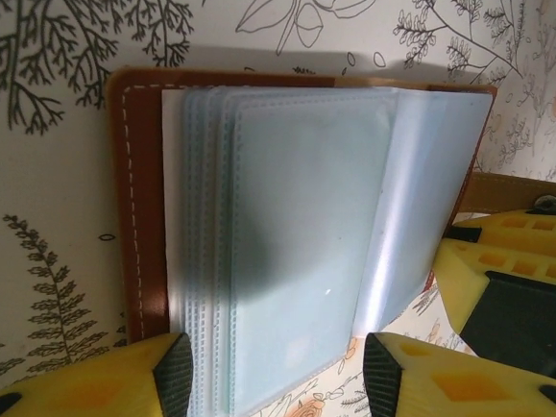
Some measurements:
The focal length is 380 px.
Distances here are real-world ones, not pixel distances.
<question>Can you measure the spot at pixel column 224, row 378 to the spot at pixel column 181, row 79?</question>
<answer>approx. 77 millimeters</answer>
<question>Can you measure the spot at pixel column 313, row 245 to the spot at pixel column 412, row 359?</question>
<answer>approx. 39 millimeters</answer>
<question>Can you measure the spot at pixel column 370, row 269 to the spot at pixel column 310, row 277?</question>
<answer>approx. 36 millimeters</answer>
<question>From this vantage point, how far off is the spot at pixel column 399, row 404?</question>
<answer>approx. 69 millimeters</answer>
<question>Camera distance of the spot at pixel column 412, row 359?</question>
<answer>approx. 74 millimeters</answer>
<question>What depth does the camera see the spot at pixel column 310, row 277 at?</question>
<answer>approx. 107 millimeters</answer>
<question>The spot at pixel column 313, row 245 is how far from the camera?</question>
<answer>approx. 103 millimeters</answer>
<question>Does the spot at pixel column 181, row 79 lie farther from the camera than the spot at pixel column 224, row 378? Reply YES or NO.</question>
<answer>NO</answer>
